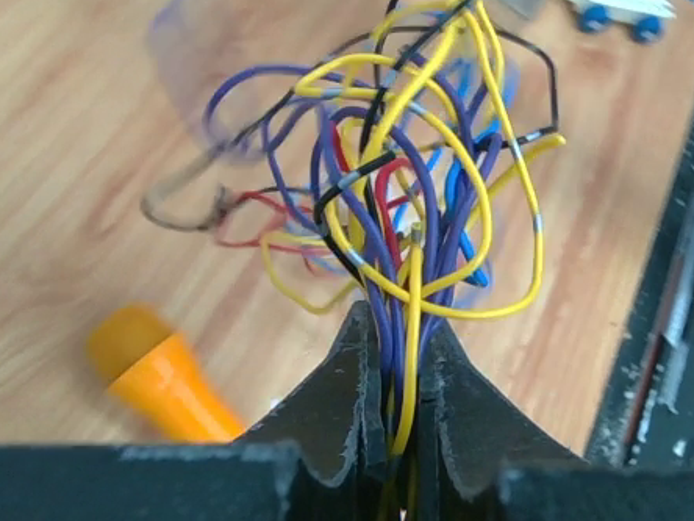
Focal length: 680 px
Q: What's the camera depth reading for pixel (160, 64) in inches? Answer in JSON.
A: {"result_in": 18.5}
Q: Does pixel (510, 299) or pixel (0, 183) sit farther from the camera? Answer in JSON.
A: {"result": "pixel (510, 299)"}
Q: How far is pixel (591, 323) from where the picture was taken in inches? Answer in JSON.
A: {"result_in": 20.2}
Q: Length of the straight line joining pixel (510, 299) and pixel (160, 64) in inches? Answer in JSON.
A: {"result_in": 11.8}
Q: Work out how far pixel (619, 315) is from the camera's viewpoint. Report lengths in inches. Answer in JSON.
A: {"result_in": 20.6}
Q: I'd like the distance from the camera to pixel (211, 238). Report lengths in inches. Answer in JSON.
A: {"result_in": 17.5}
Q: I'd like to know the distance between pixel (211, 238) and pixel (591, 323). Report lengths in inches. Answer in JSON.
A: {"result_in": 11.5}
Q: Estimate the camera's range to pixel (36, 219). Report lengths in inches. Answer in JSON.
A: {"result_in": 16.3}
